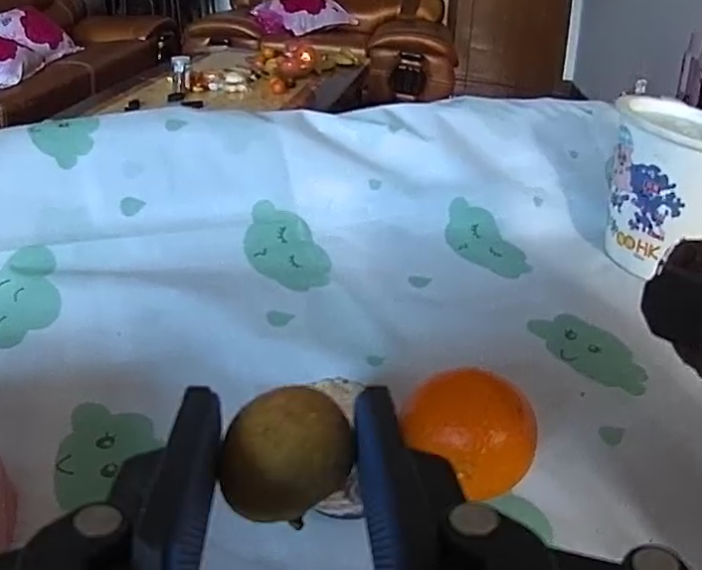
<question>Can you estimate how far the spot at (696, 255) is from the spot at (261, 475)? Measure in inches. Roughly is fine. Return JSON.</question>
<answer>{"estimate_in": 5}</answer>
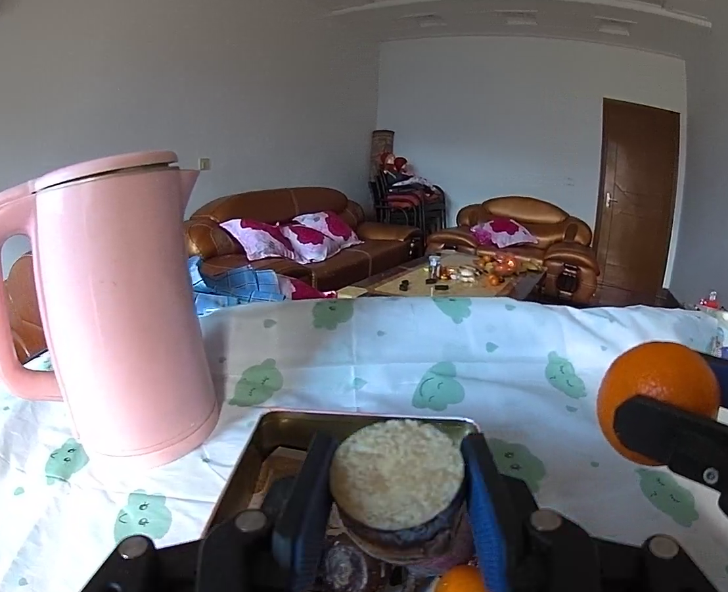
<question>Can you estimate how far the spot at (547, 431) is from the spot at (191, 261)? Measure in inches. Roughly is fine. Return JSON.</question>
<answer>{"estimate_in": 52}</answer>
